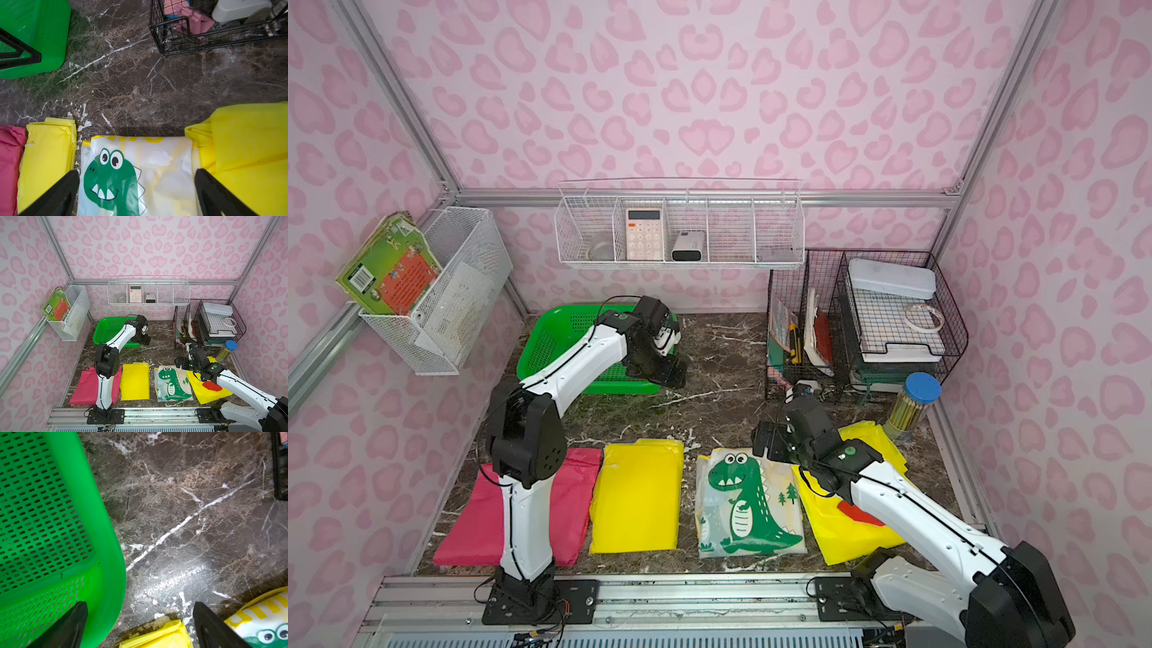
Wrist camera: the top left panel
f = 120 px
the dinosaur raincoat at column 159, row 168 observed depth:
16.6 cm.
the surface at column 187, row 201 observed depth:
15.4 cm.
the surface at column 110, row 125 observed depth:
24.6 cm.
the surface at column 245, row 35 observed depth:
18.9 cm.
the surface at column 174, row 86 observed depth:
21.4 cm.
